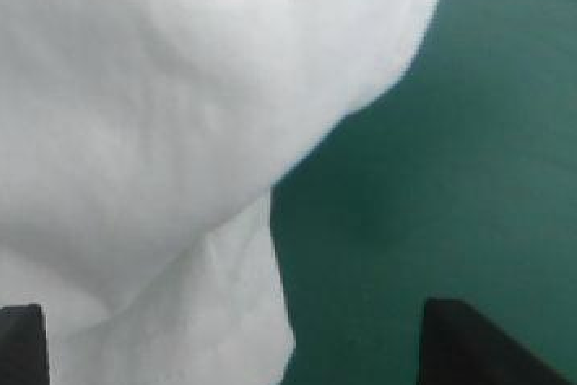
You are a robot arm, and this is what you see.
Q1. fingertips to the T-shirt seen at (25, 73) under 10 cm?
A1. Yes.

